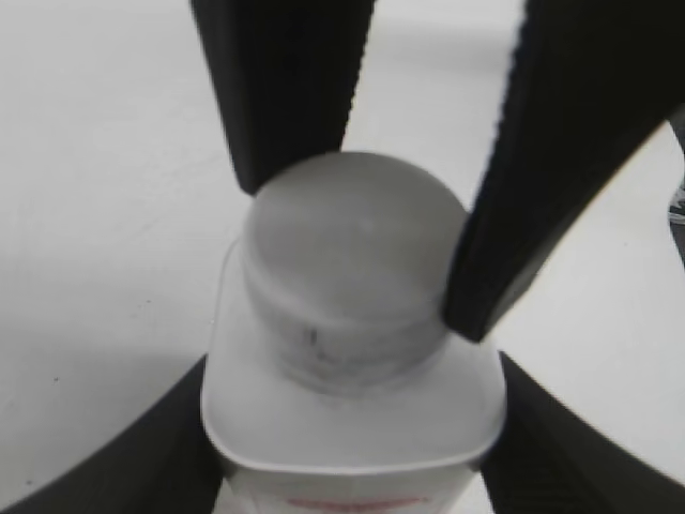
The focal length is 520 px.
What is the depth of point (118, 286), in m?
0.197
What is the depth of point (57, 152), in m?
0.237
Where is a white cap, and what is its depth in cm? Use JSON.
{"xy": [338, 374], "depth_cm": 8.4}
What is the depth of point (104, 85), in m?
0.266
